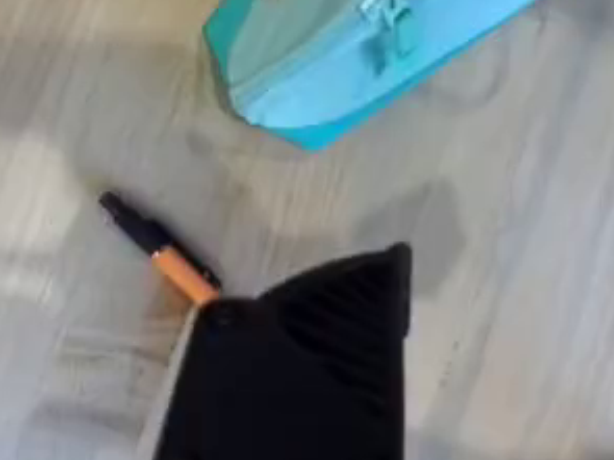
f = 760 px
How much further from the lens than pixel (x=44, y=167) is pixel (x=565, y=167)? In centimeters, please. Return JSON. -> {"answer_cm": 7.8}
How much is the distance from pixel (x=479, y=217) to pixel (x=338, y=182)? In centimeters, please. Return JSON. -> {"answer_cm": 8.3}
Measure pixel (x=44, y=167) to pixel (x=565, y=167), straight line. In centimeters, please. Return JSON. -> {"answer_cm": 26.7}
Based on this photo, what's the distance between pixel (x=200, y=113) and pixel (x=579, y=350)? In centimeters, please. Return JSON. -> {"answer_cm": 25.0}
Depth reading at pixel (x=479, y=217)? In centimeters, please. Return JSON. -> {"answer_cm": 40.1}
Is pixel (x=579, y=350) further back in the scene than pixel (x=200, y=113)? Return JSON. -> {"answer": true}
